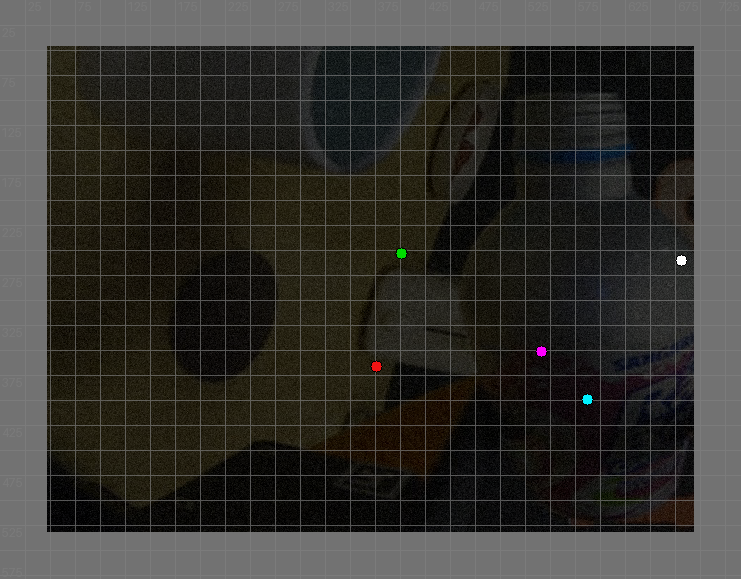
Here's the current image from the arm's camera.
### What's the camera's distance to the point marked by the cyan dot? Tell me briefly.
Roughly 97 millimeters.

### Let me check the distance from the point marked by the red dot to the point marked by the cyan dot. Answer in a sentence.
The distance is about 621 millimeters.

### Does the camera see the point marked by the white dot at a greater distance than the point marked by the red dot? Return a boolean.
False

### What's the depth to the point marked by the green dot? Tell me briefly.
Roughly 647 millimeters from the viewpoint.

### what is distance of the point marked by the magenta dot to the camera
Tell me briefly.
Somewhere near 96 millimeters.

